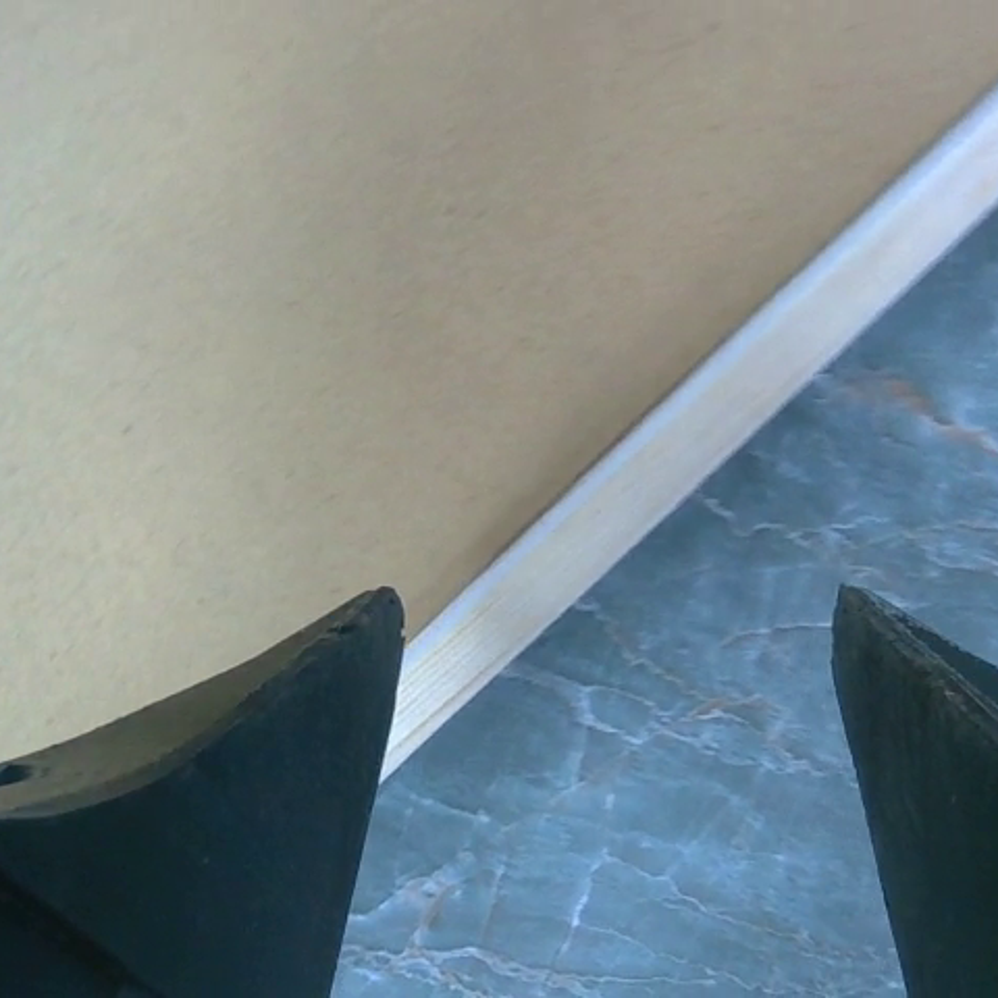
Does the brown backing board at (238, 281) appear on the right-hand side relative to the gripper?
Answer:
nope
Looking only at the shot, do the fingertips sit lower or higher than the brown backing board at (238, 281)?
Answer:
lower
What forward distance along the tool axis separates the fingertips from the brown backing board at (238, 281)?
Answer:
66 mm
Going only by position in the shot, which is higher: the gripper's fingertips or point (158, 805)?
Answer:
the gripper's fingertips
